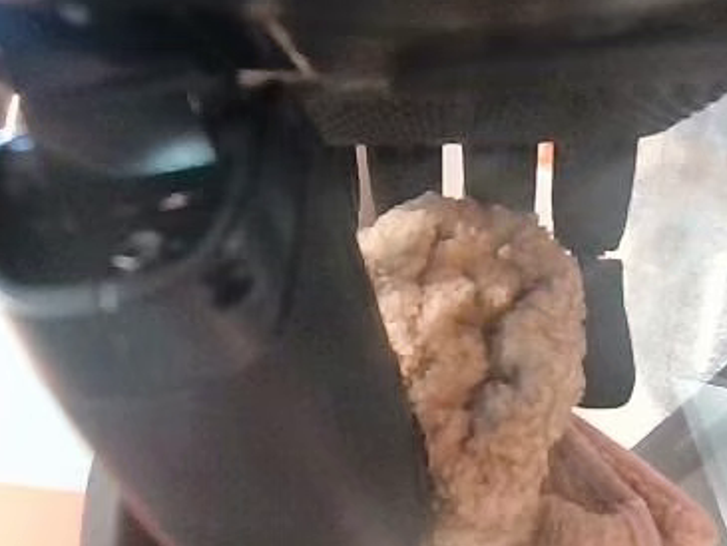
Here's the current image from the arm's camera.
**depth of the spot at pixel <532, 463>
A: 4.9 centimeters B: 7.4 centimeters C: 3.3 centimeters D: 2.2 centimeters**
B

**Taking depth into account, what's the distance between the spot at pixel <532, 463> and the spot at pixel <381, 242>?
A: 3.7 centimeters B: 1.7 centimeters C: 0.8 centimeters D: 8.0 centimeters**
A

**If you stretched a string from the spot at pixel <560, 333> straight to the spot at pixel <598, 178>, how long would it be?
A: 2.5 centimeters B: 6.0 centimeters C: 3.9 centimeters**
C

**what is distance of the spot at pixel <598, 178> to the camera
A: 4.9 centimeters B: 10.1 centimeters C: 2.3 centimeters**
B

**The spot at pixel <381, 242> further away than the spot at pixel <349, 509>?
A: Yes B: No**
A

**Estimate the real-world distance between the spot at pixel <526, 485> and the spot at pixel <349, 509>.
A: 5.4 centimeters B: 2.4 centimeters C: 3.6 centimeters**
B

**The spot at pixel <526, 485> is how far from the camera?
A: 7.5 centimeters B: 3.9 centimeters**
A

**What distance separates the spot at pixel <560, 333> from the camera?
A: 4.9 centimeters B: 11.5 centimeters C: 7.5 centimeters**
C

